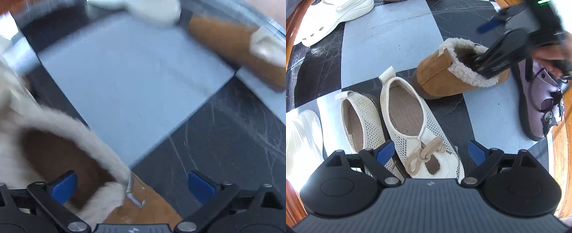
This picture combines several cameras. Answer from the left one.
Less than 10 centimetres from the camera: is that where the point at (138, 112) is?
no

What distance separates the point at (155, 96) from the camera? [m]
0.291 metres

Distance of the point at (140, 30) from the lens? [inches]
14.0 inches

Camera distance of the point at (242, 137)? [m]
0.277 metres

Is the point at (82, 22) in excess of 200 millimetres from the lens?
yes

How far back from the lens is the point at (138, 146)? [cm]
25.5 centimetres

